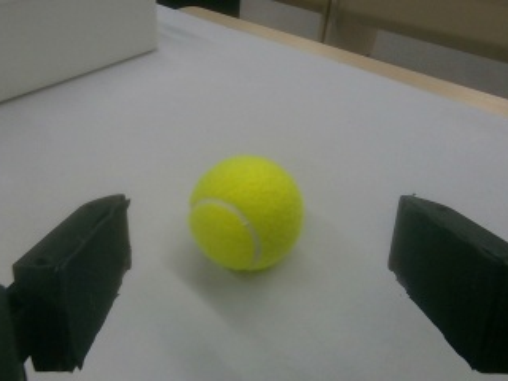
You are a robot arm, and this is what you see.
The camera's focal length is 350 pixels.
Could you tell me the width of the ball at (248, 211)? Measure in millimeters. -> About 63 millimeters.
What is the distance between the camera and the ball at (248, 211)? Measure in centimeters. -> About 17.5 centimeters.
